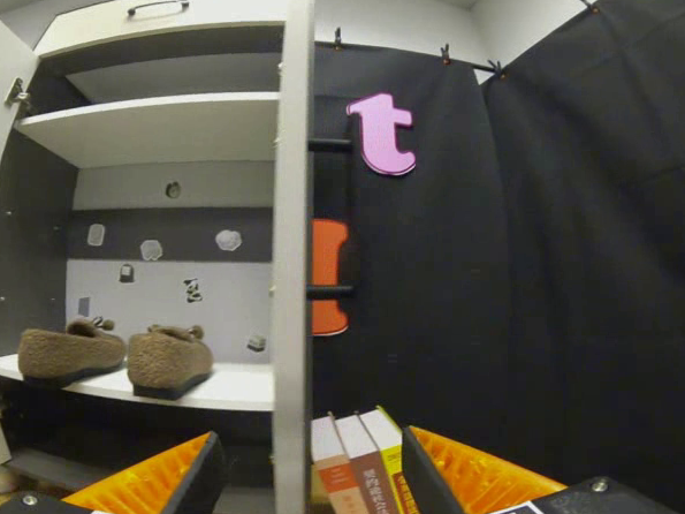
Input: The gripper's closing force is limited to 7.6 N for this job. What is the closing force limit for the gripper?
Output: 7.6 N
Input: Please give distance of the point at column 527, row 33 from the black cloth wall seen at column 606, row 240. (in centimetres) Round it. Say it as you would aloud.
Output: One hundred forty-two centimetres.
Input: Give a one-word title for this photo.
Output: Cabinet
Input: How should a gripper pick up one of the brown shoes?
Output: Gently, by its sides
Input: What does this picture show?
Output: An open cabinet with a pair of fuzzy brown shoes on a shelf stands beside black curtains, with a pink letter t, an orange shape and some books nearby, and orange gripper fingers at the bottom edge.
